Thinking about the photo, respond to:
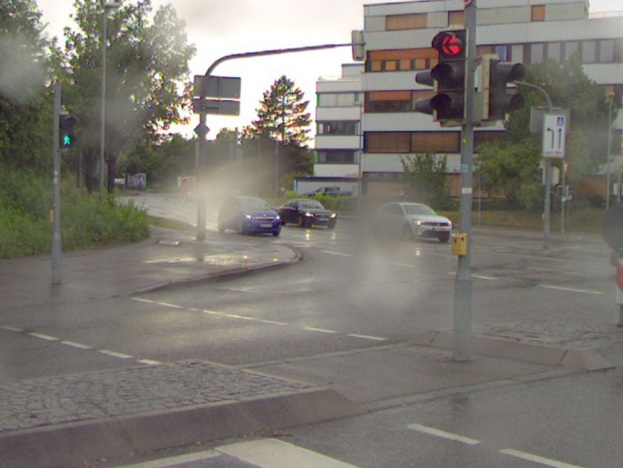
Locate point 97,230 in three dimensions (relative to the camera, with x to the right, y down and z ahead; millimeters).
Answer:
(-5515, -58, 22674)

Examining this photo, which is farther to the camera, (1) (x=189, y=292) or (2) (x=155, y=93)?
(2) (x=155, y=93)

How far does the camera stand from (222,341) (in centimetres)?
928

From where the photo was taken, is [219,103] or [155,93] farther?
[155,93]

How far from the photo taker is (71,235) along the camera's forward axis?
21.1 meters

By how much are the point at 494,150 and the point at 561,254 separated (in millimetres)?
51375

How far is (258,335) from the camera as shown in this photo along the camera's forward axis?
9666 mm

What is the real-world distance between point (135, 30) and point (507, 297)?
123 feet

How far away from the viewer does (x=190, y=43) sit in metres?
48.7

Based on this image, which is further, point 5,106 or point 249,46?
point 249,46

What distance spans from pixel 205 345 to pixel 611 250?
4915mm

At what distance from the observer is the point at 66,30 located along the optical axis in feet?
185

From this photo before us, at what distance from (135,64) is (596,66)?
3816cm

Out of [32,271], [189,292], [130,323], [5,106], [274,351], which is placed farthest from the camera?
[5,106]

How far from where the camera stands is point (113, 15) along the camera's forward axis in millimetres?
48308

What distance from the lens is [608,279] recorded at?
11.0 metres

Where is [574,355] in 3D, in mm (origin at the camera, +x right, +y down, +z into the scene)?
(2365, 1069, 9031)

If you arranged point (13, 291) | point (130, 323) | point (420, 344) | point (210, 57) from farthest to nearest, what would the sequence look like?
point (210, 57) → point (13, 291) → point (130, 323) → point (420, 344)

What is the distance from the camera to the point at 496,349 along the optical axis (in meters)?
9.38

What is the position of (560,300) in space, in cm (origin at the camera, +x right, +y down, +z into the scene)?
(282, 74, 1134)

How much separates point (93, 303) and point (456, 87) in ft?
18.4

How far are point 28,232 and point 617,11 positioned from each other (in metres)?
59.6

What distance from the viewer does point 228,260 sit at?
17.9 metres
